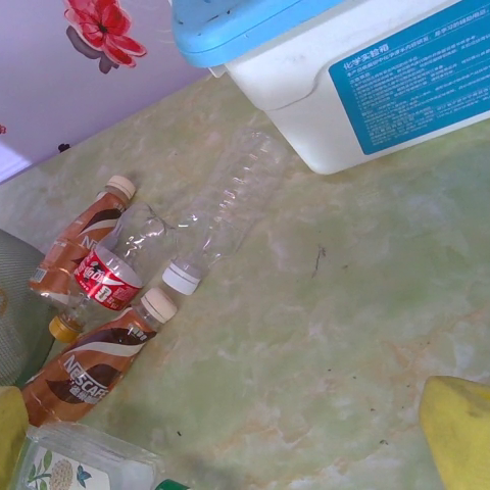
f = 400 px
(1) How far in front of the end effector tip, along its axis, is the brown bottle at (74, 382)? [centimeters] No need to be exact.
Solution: roughly 19 cm
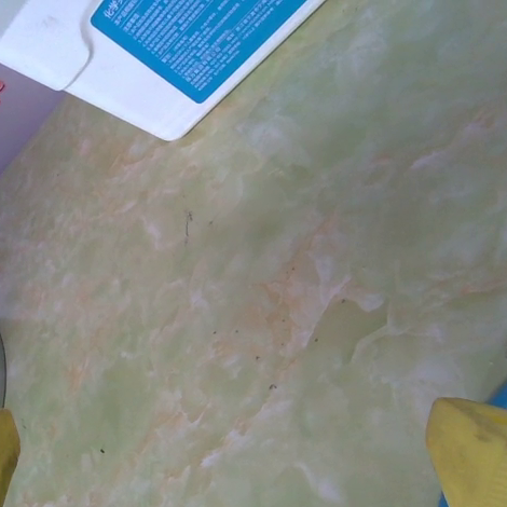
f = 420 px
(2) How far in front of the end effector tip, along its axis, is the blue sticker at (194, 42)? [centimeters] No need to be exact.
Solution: roughly 23 cm
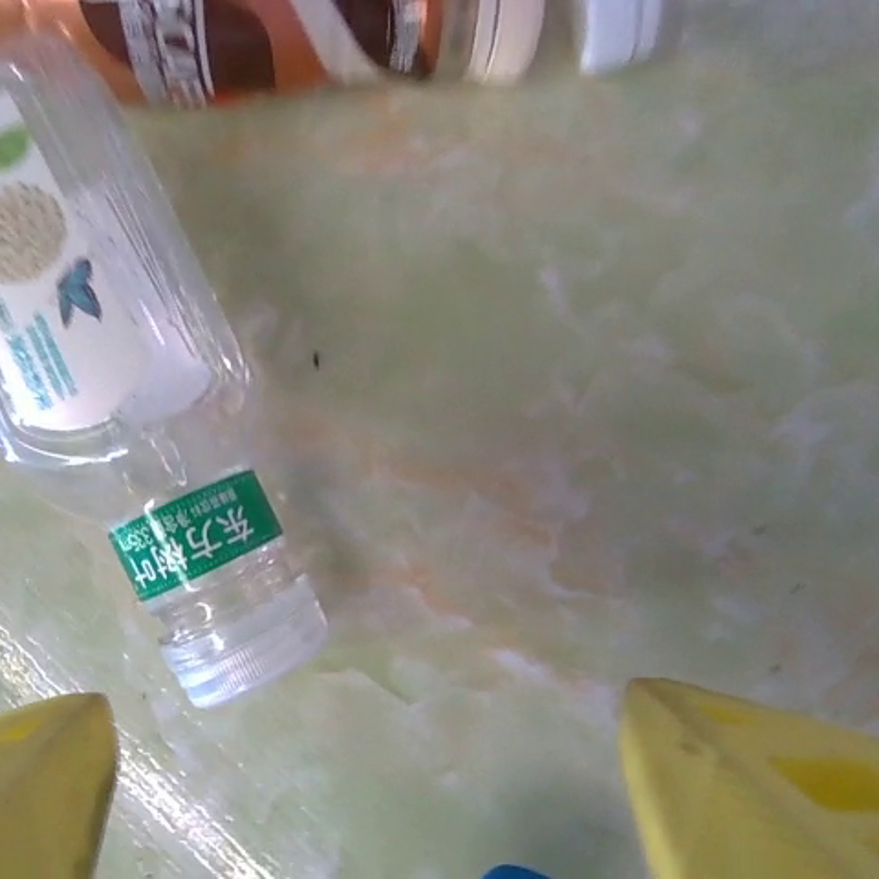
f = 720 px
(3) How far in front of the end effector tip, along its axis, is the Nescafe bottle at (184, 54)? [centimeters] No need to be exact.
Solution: roughly 14 cm
